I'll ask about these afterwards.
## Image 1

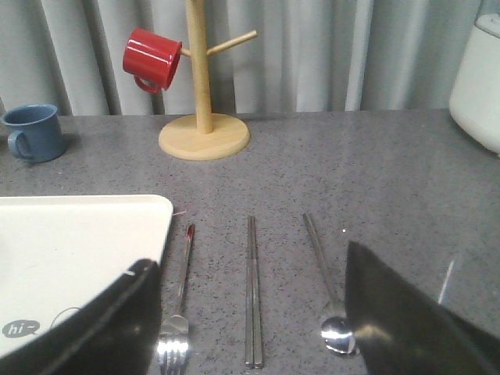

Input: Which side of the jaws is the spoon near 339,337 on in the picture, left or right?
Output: right
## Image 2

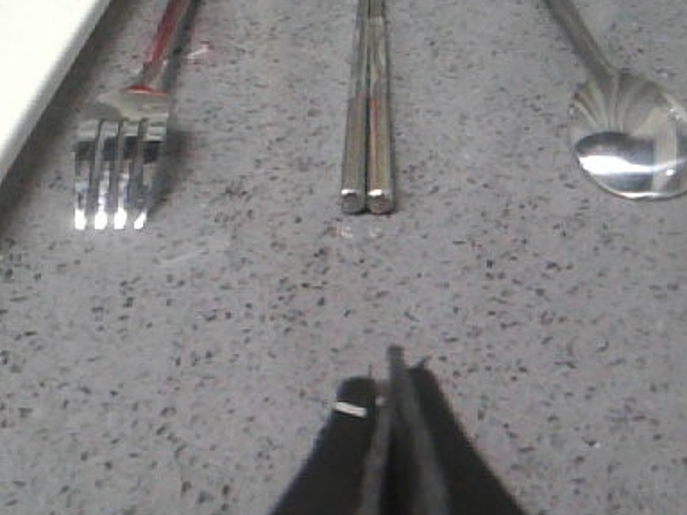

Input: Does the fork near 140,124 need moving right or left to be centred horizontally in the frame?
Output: right
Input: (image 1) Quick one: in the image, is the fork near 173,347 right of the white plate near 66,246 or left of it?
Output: right
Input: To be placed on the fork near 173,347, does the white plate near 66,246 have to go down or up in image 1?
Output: down
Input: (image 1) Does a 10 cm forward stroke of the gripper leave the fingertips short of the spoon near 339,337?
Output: Yes.
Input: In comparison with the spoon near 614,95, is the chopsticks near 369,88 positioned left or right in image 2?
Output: left
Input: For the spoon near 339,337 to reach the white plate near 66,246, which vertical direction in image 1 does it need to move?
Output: up
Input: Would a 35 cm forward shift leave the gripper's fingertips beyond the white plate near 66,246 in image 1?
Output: Yes.
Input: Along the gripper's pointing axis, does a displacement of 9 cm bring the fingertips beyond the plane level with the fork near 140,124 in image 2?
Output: No.
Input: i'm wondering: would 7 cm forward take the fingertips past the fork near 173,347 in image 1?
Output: No.
